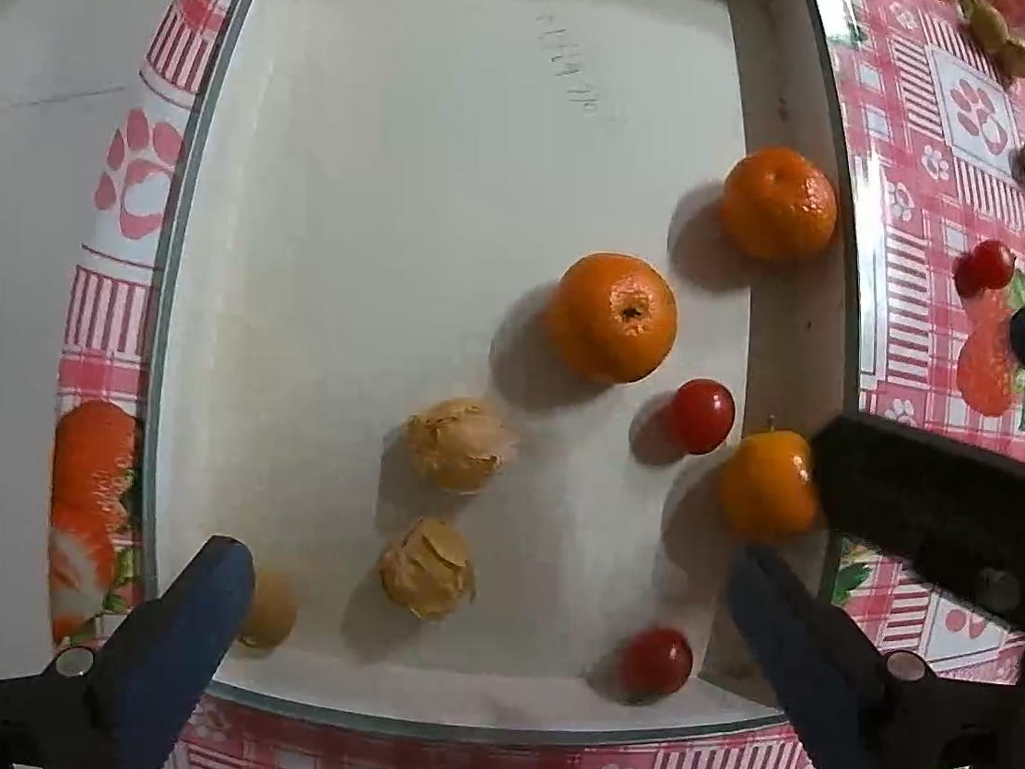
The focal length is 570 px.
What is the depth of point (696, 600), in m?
0.176
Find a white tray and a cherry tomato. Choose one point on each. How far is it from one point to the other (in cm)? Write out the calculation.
White tray: at (463, 91), depth ~ 18.2 cm
Cherry tomato: at (703, 411), depth ~ 16.5 cm
Offset in the image plane ~ 13.4 cm
Depth offset = 18.2 - 16.5 = 1.7 cm
Straight-line distance = sqrt(offset in the image plane**2 + depth offset**2) = sqrt(13.4**2 + 1.7**2) = 13.5 cm
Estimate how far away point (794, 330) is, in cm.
18.0
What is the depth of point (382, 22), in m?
0.184
